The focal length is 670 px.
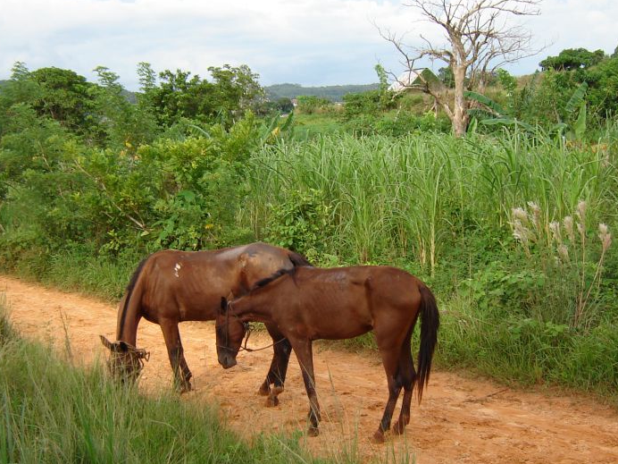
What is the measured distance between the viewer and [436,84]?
66.2 feet

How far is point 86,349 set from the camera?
6883 millimetres

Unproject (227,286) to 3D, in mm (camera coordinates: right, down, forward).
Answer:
(-715, 477, 5797)

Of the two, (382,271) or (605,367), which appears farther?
(605,367)

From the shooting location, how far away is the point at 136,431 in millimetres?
3820

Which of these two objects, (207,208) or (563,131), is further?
(563,131)

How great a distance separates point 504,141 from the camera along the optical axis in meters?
8.56

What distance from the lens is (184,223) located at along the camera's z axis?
9.08 m

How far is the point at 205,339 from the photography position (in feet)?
25.4

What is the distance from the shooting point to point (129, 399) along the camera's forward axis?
4190 mm

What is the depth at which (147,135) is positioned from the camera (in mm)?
10657

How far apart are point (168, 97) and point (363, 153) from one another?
13.5m

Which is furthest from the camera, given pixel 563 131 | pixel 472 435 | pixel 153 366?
pixel 563 131

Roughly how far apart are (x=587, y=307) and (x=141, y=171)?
242 inches

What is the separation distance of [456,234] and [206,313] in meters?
3.74

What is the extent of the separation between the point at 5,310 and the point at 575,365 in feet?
17.6

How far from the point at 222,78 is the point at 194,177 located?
553 inches

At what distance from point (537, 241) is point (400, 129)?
9.13m

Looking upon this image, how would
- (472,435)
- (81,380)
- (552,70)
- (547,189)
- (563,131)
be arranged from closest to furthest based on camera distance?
(81,380), (472,435), (547,189), (563,131), (552,70)

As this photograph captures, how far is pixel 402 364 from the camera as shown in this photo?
490cm

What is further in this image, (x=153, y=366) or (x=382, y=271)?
(x=153, y=366)

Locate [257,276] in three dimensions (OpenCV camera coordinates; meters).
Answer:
(-0.44, 0.38, 5.73)

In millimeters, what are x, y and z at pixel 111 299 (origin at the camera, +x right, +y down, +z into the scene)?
(-2750, 930, 9107)
